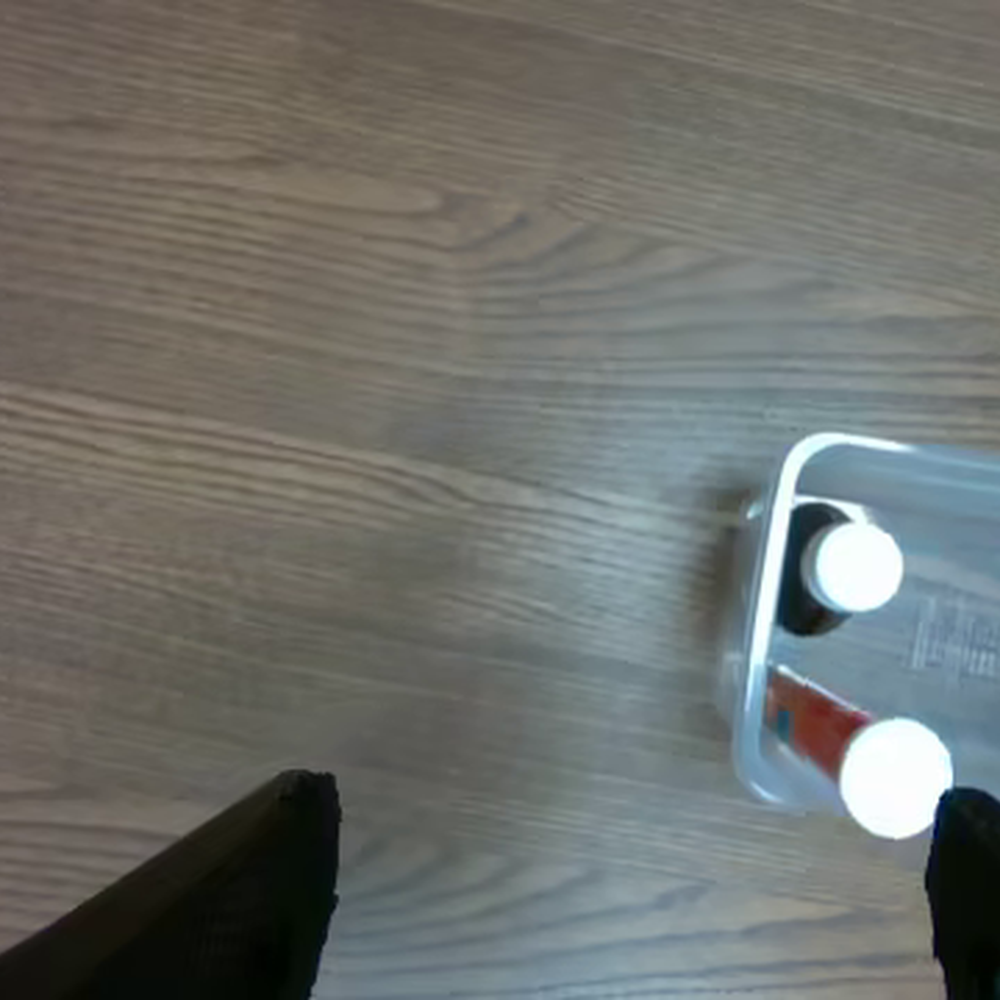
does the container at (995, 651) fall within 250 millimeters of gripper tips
no

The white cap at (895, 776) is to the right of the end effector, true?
yes

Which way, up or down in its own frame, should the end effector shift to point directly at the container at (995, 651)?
To aim directly at the container at (995, 651), the end effector must shift, in its own frame, down.

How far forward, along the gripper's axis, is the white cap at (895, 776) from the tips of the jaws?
133 millimeters from the fingertips.

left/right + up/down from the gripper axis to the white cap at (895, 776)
It's 78 millimeters right and 118 millimeters down in the gripper's frame.

